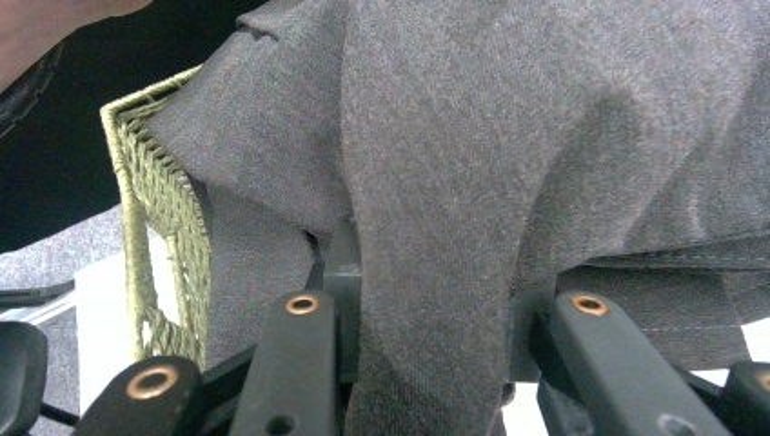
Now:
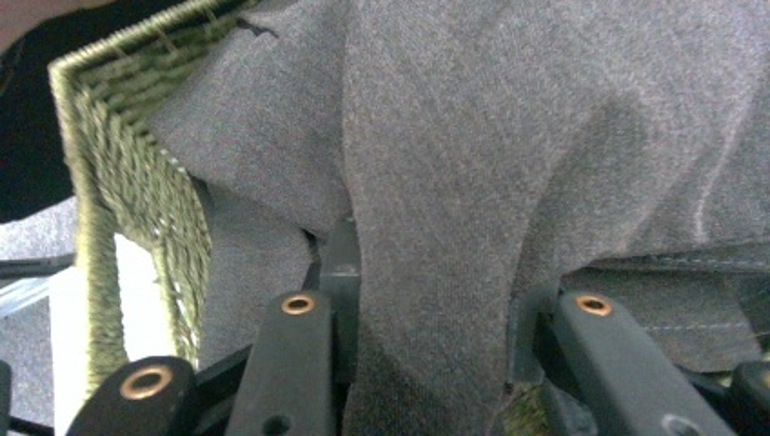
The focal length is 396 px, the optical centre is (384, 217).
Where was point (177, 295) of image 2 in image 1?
[185, 268]
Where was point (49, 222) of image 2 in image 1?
[40, 255]
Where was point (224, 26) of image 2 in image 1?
hidden
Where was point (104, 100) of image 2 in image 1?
[135, 131]
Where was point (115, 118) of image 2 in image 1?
[141, 145]
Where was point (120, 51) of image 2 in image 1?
[150, 97]
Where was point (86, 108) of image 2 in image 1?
[123, 136]
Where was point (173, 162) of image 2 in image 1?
[179, 178]
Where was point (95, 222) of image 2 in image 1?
[134, 210]
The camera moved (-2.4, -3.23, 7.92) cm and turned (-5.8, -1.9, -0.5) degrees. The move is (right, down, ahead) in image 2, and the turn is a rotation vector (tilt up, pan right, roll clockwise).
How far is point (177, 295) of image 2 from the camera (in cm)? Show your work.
Same point in image 1: (185, 268)
Lens distortion: small
With the camera's turn undone = (185, 268) rotated by (5.8, 1.9, 0.5) degrees = (202, 226)
Parallax in y = 226 - 295 = -69 px
Pixels from centre = 226 - 217 = 9 px
Depth = (focal length · move down - pixels from centre · move ahead) / parallax = (396 · (-3.23) - 9 · 7.92) / (-69) = (-1279.08 - 71.28) / (-69) = -1350.36 / (-69) = 19.6 cm
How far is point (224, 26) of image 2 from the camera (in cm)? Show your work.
Same point in image 1: hidden, so can't triangulate
Estimated depth ≈ 21.6 cm
